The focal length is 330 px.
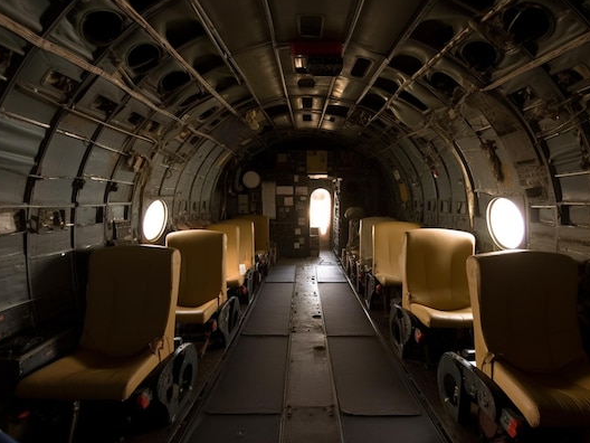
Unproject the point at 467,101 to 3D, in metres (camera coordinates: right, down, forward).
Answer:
(2.27, -1.58, 4.29)

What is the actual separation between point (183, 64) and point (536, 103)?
4.01 metres

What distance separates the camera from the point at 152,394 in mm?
3068

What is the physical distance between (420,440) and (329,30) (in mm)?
4380

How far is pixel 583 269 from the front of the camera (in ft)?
11.5

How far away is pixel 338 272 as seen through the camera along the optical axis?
33.9 ft

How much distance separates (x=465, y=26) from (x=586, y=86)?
4.07 ft

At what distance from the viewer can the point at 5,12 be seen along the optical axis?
235 centimetres

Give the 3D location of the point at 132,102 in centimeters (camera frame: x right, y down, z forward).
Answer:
(-203, -149, 418)

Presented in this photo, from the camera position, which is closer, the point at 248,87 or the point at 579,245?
the point at 579,245

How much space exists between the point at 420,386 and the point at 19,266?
4577 mm

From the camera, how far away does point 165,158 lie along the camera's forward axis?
245 inches

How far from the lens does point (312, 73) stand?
14.4 feet

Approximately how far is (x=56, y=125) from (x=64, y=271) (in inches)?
66.8

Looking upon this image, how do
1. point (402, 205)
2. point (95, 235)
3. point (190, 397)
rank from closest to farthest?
point (190, 397) → point (95, 235) → point (402, 205)

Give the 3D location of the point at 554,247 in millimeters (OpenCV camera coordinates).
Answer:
(3125, 314, 3918)

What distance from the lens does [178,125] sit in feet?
18.3

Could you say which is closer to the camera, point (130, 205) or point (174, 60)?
point (174, 60)

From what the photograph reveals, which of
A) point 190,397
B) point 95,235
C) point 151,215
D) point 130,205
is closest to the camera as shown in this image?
point 190,397

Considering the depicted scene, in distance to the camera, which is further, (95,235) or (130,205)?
(130,205)

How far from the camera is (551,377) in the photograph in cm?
283

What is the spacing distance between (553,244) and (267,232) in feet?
25.2

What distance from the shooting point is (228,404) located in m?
3.64
